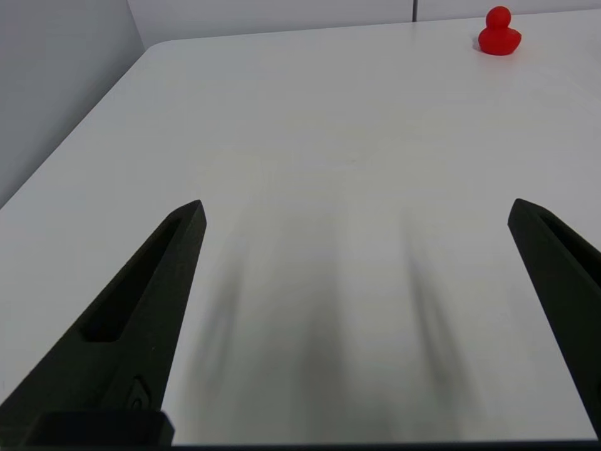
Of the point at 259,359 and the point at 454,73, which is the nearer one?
the point at 259,359

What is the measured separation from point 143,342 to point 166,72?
50.0 cm

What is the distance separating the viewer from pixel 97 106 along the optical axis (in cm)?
46.0

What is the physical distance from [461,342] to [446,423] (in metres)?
0.041

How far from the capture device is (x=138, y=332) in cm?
8.0

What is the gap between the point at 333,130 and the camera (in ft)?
1.181

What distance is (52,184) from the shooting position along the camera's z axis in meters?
0.349

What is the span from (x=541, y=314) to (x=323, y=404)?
0.120m

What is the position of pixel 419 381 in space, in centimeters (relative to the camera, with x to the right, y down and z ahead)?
(5.5, 7.2, 18.1)

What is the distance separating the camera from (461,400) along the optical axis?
172 millimetres

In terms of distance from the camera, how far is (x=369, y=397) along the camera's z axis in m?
0.179

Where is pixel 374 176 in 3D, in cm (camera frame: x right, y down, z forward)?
(5.6, -3.6, 30.1)

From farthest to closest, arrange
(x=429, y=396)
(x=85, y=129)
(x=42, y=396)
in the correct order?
1. (x=85, y=129)
2. (x=429, y=396)
3. (x=42, y=396)

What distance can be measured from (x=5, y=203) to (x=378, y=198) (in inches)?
11.72

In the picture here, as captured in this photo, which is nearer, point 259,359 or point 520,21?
point 259,359

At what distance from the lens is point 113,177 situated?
1.129 feet

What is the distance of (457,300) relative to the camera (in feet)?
0.692

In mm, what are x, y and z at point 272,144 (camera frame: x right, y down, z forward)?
(-23, -70, 355)

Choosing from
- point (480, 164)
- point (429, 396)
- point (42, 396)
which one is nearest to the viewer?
point (42, 396)

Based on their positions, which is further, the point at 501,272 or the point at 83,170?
the point at 83,170

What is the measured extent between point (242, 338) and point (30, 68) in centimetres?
34.1

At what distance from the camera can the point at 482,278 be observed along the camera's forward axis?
219 millimetres

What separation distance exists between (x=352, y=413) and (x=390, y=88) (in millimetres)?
333
